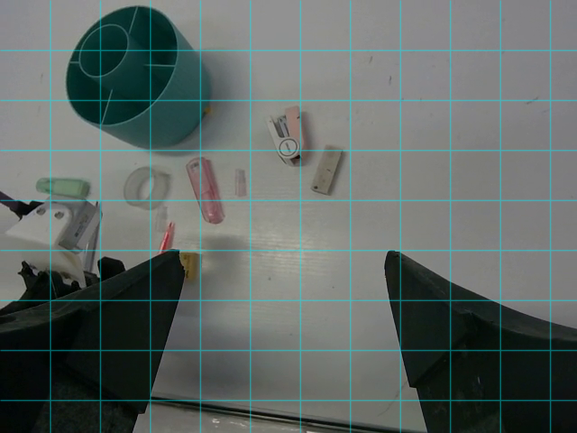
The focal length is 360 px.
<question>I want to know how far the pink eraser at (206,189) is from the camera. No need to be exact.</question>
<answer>43 cm</answer>
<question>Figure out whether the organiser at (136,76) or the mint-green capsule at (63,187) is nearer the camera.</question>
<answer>the organiser</answer>
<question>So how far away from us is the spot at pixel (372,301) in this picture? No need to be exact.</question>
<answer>37 cm</answer>
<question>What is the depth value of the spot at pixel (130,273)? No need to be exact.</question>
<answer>11 cm</answer>
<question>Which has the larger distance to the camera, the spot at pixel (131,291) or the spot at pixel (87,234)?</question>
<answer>the spot at pixel (87,234)</answer>
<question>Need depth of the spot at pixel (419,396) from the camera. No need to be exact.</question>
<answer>11 cm</answer>
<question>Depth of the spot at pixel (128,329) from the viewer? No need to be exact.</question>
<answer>10 cm</answer>
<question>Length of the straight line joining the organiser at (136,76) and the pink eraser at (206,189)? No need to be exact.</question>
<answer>14 cm</answer>
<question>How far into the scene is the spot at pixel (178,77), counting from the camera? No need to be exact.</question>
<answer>37 cm</answer>
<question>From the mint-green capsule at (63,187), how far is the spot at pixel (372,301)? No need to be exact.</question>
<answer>44 cm</answer>
